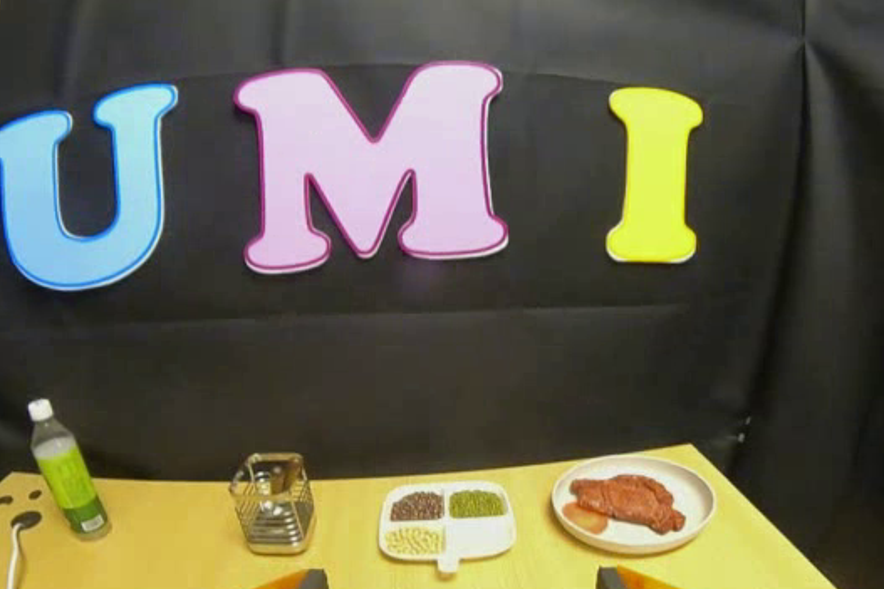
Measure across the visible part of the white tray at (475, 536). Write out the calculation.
Real span ≈ 16.2 cm
Edge pixels: (377, 531), (513, 525)
Span in pixels = sqrt((513 - 377)^2 + (531 - 525)^2) = 136 px
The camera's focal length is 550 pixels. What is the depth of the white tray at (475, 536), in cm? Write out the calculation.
Distance = focal length * real span / span in pixels = 550 * 16.2 / 136 = 65.5 cm
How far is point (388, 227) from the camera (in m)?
0.718
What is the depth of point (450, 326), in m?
0.780
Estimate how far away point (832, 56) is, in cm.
67.8
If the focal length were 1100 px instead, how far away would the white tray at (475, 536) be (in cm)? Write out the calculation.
Distance = focal length * real span / span in pixels = 1100 * 16.2 / 136 = 131.0 cm
